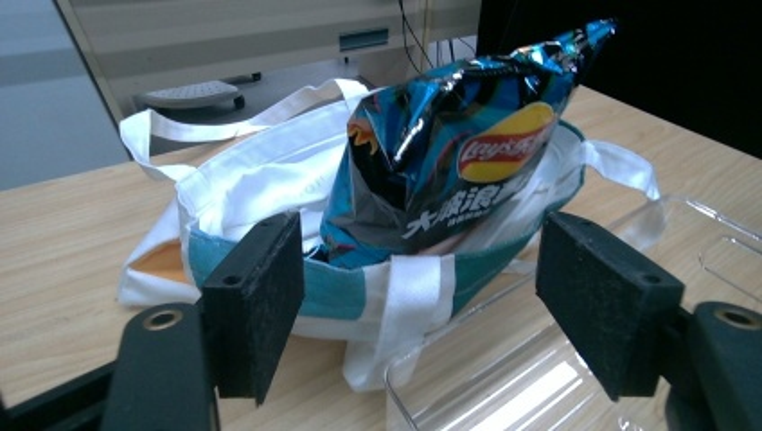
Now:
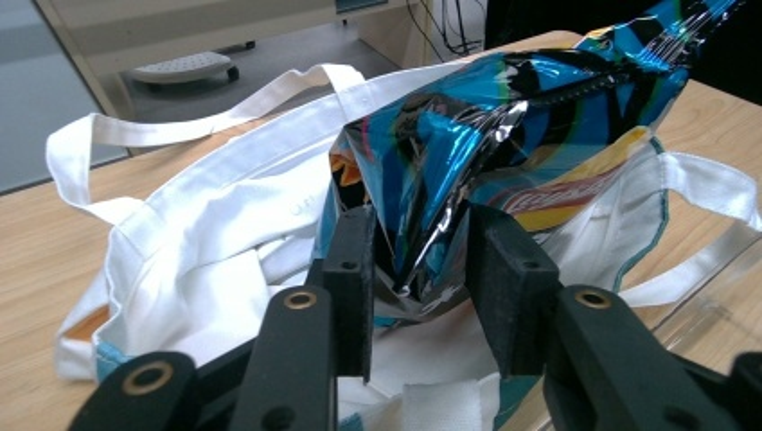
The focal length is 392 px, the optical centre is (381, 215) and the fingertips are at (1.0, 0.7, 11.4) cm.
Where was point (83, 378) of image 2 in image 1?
[139, 303]
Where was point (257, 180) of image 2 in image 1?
[280, 164]
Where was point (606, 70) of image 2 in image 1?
[514, 64]
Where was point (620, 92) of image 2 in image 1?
[527, 79]
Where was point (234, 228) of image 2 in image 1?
[260, 200]
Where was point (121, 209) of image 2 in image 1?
[180, 171]
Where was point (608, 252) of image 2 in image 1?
[544, 210]
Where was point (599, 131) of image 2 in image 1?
[512, 101]
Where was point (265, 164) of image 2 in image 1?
[286, 152]
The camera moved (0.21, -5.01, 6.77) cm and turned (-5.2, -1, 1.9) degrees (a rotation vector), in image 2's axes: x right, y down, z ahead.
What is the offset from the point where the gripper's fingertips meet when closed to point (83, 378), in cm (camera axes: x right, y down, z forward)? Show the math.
Match in image 1: (139, 303)
Lens distortion: small
Corrected for the turn = (139, 303) rotated by (5.2, 1, -1.9) degrees = (155, 273)
Shift in y = 273 - 378 = -105 px
Pixels from centre = 273 - 215 = 58 px
Depth = (focal length · move down - pixels from centre · move ahead) / shift = (392 · (-5.01) - 58 · 6.77) / (-105) = (-1963.92 - 392.66) / (-105) = -2356.58 / (-105) = 22.4 cm
Right of the camera ≈ -17.3 cm
Down from the camera ≈ 9.4 cm
Offset = (right, down, depth) - fingertips = (-17.3, 9.4, 22.4) - (1.0, 0.7, 11.4) = (-18.3, 8.7, 11.0) cm
Between the fingers? no
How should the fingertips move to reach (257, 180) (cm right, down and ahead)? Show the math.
Match in image 1: (280, 164)
Lens distortion: small
Corrected for the turn = (280, 164) rotated by (5.2, 1, -1.9) degrees = (283, 131)
Shift in y = 131 - 180 = -49 px
Pixels from centre = 131 - 215 = -84 px
Depth = (focal length · move down - pixels from centre · move ahead) / shift = (392 · (-5.01) - (-84) · 6.77) / (-49) = (-1963.92 - (-568.68)) / (-49) = -1395.24 / (-49) = 28.5 cm
Right of the camera = (x - centre x) · depth / focal length = (257 - 381) · 28.5 / 392 = -9.0 cm
Down from the camera = (y - centre y) · depth / focal length = (180 - 215) · 28.5 / 392 = -2.5 cm
Offset = (right, down, depth) - fingertips = (-9.0, -2.5, 28.5) - (1.0, 0.7, 11.4) = (-10.0, -3.2, 17.1) cm
Between the fingers? no
